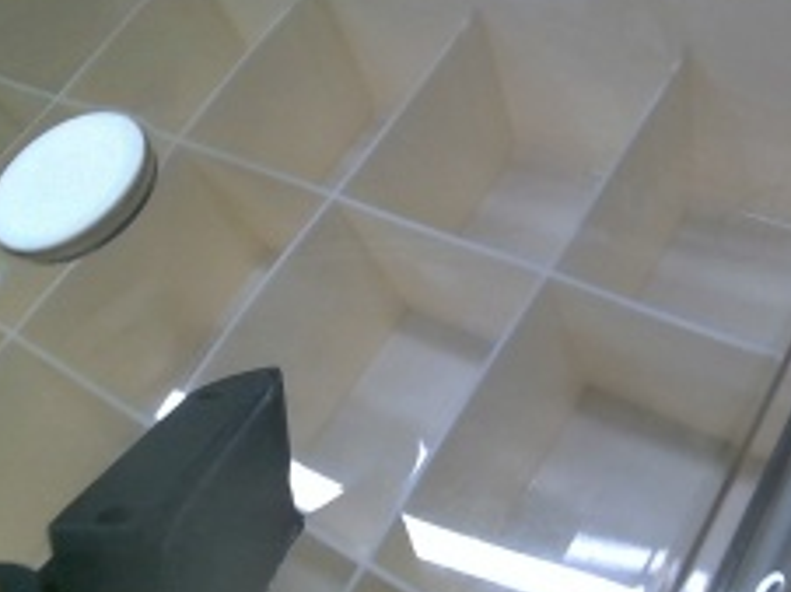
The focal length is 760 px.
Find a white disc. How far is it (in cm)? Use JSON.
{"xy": [71, 183], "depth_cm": 14.6}
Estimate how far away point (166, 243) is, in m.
0.20
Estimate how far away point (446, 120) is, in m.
0.19
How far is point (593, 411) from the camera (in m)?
0.18
